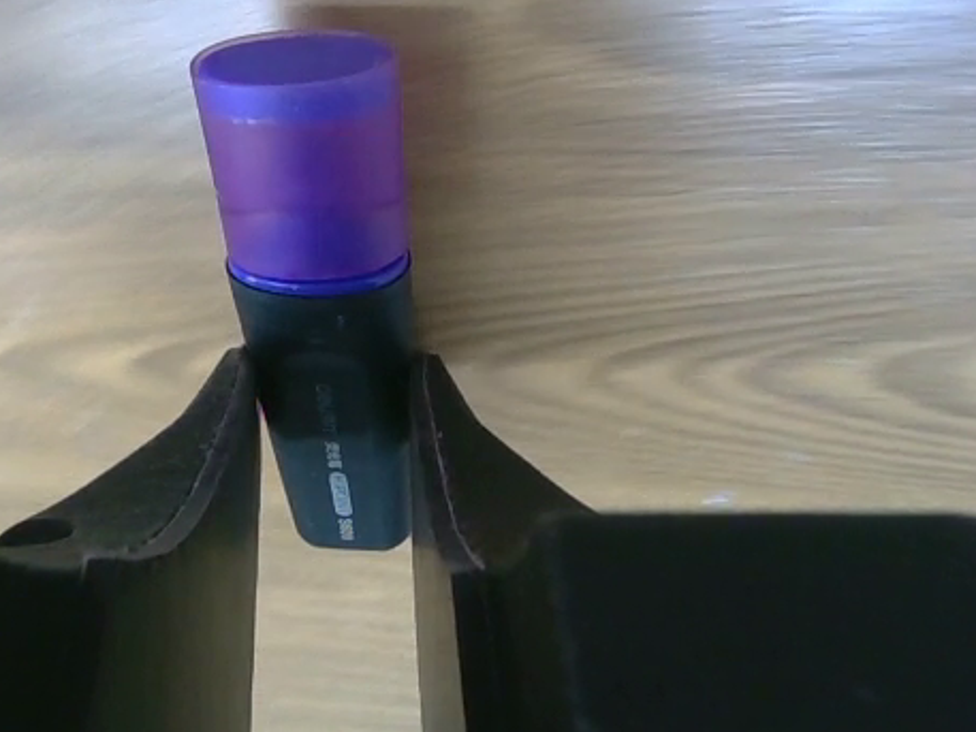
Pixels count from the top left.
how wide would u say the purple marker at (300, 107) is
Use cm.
2.6 centimetres

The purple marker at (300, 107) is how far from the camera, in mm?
101 millimetres

